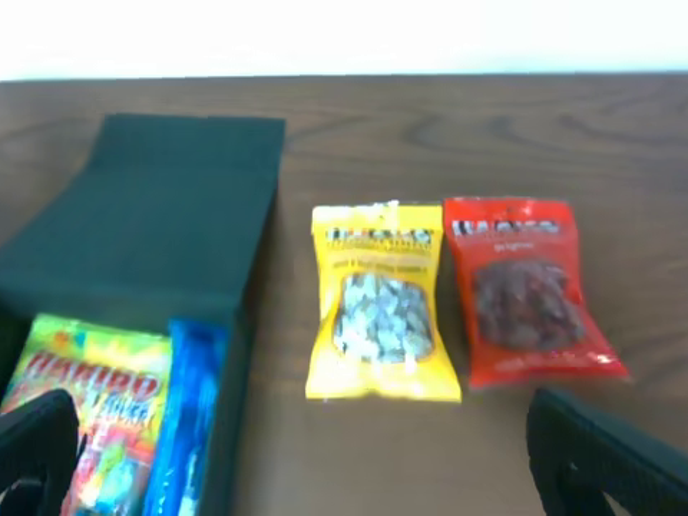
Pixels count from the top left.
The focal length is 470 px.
| foreground pick, the red packet vs the surface at (171, 389) | The surface at (171, 389). |
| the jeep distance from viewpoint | Jeep not found. |
| the surface at (366, 168) depth | 46.6 cm. |
| which farther the yellow packet seen at (383, 300) vs the surface at (675, 235) | The surface at (675, 235). |
